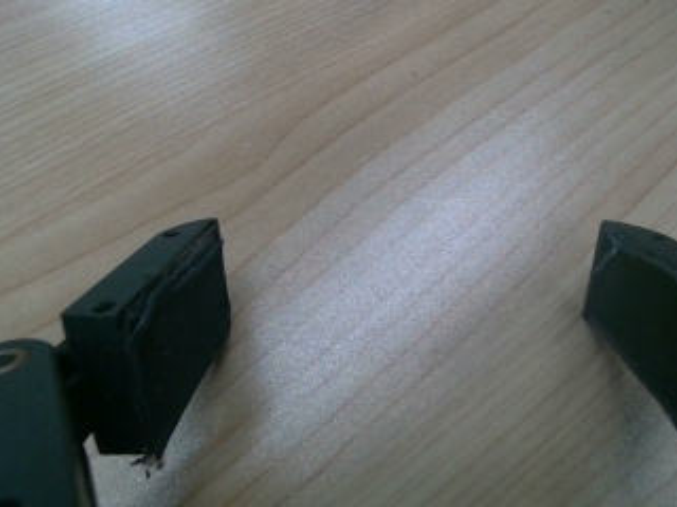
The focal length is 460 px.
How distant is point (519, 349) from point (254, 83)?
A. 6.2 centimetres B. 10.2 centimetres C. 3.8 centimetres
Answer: B
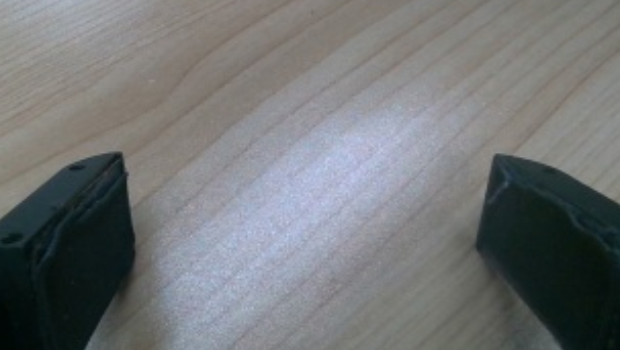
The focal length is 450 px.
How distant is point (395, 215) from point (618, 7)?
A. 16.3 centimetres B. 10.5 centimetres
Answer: B
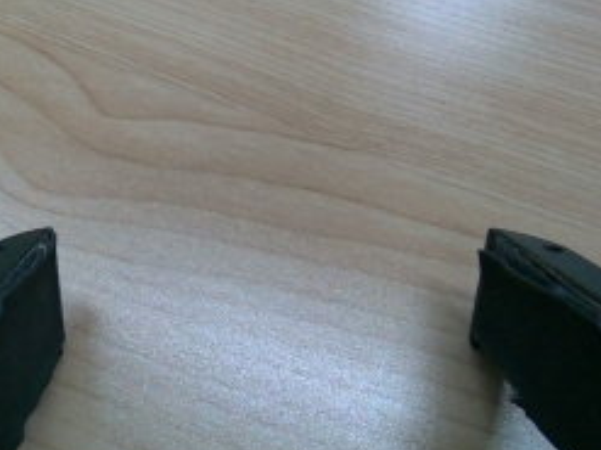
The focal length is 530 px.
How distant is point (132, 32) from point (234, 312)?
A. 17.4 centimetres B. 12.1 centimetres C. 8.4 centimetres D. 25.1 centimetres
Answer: C
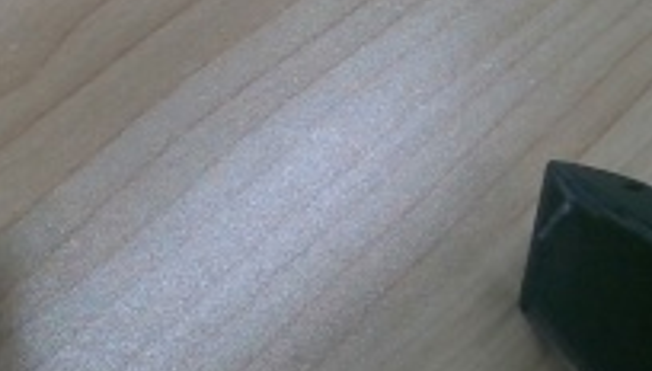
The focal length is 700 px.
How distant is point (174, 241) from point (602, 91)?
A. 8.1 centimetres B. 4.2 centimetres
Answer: A
